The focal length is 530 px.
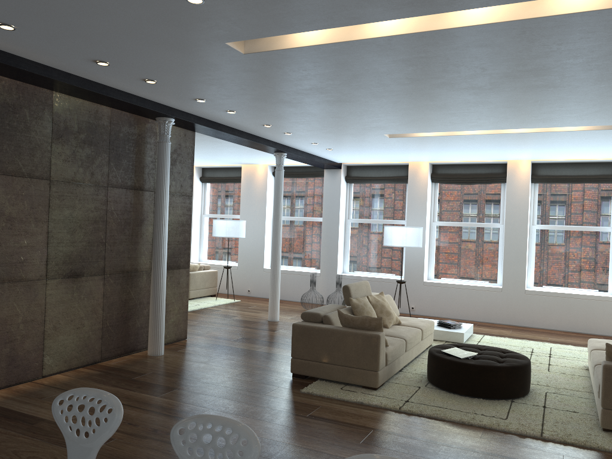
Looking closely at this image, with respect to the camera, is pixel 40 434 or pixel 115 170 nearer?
pixel 40 434

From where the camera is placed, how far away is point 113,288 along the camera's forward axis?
617 centimetres

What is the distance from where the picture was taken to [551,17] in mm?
3274

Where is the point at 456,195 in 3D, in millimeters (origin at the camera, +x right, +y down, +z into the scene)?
(2974, -668, 10488)

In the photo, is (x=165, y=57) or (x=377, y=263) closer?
(x=165, y=57)

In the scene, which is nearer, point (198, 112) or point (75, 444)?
point (75, 444)

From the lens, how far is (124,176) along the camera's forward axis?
6.24 m

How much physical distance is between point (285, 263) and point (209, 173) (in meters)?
3.02

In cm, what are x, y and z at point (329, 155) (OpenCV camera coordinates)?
(43, -138, 993)

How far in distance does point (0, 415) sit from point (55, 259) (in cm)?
164

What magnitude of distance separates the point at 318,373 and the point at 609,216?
6647 mm

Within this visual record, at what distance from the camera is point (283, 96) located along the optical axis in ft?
18.2

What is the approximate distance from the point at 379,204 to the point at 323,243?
1.44 metres

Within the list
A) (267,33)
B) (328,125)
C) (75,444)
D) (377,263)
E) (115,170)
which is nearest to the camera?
(75,444)

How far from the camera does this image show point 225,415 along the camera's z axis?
178 inches

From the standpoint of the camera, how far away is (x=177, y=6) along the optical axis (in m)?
3.35

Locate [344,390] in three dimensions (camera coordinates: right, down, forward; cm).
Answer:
(39, 161, 531)

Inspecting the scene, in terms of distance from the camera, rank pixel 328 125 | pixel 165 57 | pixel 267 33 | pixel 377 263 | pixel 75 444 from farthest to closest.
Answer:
pixel 377 263 → pixel 328 125 → pixel 165 57 → pixel 267 33 → pixel 75 444

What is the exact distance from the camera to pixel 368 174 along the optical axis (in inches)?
441

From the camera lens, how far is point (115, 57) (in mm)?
4461

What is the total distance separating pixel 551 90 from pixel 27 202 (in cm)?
508

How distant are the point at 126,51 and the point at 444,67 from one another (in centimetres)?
260

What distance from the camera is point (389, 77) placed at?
4.72 meters
